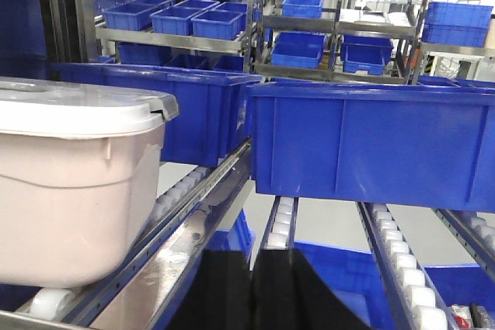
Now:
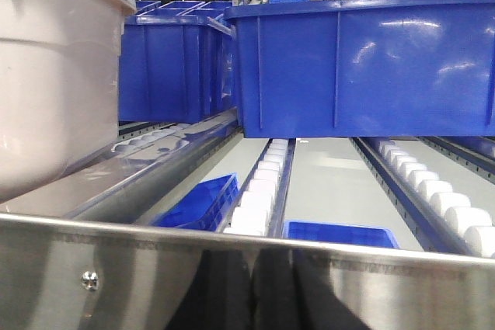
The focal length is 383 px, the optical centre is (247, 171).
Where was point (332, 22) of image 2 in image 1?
[339, 107]
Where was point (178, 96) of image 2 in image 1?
[198, 143]
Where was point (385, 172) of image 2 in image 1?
[374, 242]
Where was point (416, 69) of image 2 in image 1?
[409, 150]
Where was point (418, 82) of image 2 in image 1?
[409, 161]
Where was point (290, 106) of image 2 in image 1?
[297, 170]
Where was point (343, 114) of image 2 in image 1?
[343, 181]
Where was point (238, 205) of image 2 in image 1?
hidden
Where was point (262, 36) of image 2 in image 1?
[277, 112]
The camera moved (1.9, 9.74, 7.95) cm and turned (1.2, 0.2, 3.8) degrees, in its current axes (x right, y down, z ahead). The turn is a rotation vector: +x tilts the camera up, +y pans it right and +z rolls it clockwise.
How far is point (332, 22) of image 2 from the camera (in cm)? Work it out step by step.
Match in image 1: (339, 107)
Lens distortion: small
Corrected for the turn = (339, 107) rotated by (-1.2, -0.2, -3.8) degrees = (333, 109)
Shift in y = 109 - 22 = 87 px
Pixels from centre = 109 - 171 = -62 px
Depth = (focal length · move down - pixels from centre · move ahead) / shift = (383 · 9.74 - (-62) · 7.95) / 87 = (3730.42 - (-492.9)) / 87 = 4223.32 / 87 = 48.5 cm
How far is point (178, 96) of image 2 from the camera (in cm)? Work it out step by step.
Match in image 1: (198, 143)
Lens distortion: small
Corrected for the turn = (198, 143) rotated by (-1.2, -0.2, -3.8) degrees = (195, 154)
Shift in y = 154 - 96 = 58 px
Pixels from centre = 154 - 171 = -17 px
Depth = (focal length · move down - pixels from centre · move ahead) / shift = (383 · 9.74 - (-17) · 7.95) / 58 = (3730.42 - (-135.15)) / 58 = 3865.57 / 58 = 66.6 cm
